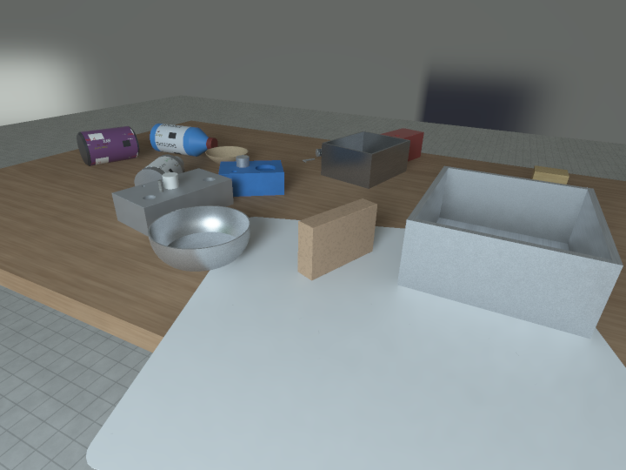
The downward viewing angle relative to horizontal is 27°.
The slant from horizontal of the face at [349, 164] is 90°.
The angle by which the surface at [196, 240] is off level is 0°.
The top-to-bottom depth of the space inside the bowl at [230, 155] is 1.0 inches.
